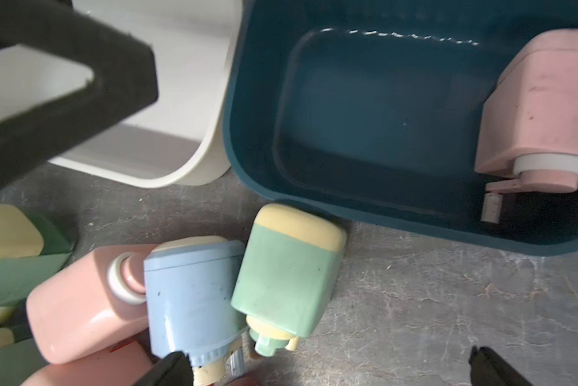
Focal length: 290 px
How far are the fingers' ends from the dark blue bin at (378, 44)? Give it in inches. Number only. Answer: 9.4
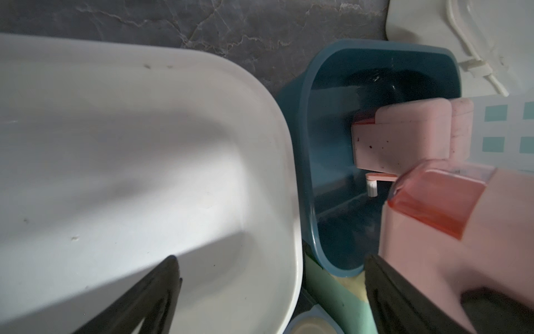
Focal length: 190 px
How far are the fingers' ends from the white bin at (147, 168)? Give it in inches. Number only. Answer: 4.0
